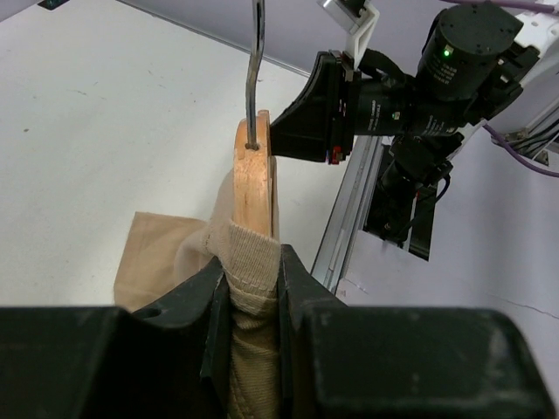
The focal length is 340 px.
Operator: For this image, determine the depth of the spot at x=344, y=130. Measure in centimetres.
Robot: 33.1
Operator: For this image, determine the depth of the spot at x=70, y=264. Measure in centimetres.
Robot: 42.9
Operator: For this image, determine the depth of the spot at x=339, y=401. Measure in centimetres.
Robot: 2.9
